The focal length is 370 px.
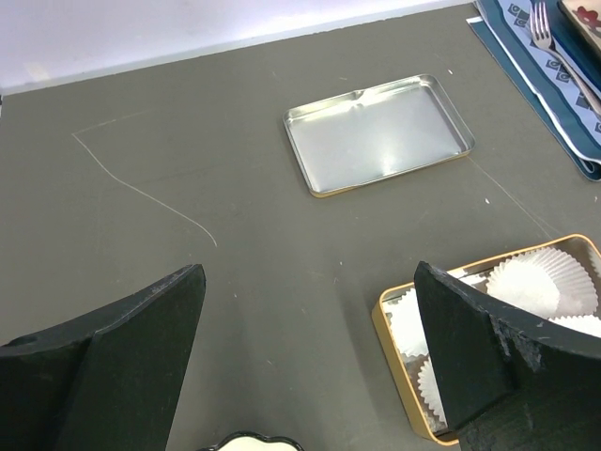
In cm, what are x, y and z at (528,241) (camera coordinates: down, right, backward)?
(1.5, 22.1, -36.1)

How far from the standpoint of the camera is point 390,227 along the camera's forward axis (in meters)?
0.373

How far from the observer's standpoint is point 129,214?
0.389 m

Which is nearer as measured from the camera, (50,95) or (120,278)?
(120,278)

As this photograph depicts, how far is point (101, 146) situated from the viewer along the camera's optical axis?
43.0 centimetres

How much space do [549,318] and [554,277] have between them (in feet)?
0.154

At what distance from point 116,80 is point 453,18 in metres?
0.463

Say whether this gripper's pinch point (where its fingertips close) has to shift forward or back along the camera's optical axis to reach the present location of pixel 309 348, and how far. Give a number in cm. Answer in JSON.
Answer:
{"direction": "forward", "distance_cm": 17.6}

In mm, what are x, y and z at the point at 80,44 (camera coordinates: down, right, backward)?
(-232, -288, -464)

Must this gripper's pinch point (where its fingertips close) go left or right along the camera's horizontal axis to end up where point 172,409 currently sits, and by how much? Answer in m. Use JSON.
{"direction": "left", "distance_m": 0.044}

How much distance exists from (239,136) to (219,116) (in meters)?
0.041

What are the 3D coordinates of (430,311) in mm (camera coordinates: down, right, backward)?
(30, 45, -130)

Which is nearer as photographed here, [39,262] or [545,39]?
[39,262]

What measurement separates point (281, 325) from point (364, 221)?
13.3 cm

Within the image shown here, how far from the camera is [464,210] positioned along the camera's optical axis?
0.378 m

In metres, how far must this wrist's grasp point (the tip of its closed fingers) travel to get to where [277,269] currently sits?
0.212

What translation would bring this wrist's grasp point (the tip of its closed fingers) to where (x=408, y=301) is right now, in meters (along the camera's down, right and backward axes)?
(0.044, 0.087, -0.161)

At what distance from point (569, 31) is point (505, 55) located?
99 mm

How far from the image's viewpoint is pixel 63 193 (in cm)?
40.4

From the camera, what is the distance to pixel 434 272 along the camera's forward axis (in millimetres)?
130

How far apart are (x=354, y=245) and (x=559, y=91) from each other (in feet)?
1.061

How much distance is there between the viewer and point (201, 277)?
15.0cm

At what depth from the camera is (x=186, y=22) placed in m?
0.473

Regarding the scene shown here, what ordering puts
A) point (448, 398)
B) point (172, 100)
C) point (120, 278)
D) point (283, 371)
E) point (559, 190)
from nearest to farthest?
point (448, 398)
point (283, 371)
point (120, 278)
point (559, 190)
point (172, 100)

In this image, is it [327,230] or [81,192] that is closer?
[327,230]

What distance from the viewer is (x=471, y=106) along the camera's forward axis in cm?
43.6

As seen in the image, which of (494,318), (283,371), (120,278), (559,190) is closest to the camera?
(494,318)
